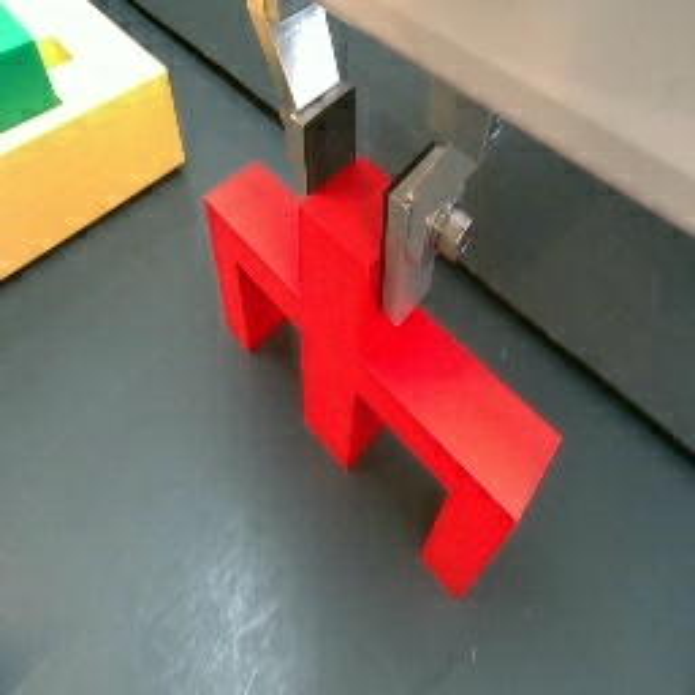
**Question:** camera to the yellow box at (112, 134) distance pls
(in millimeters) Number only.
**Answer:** 252

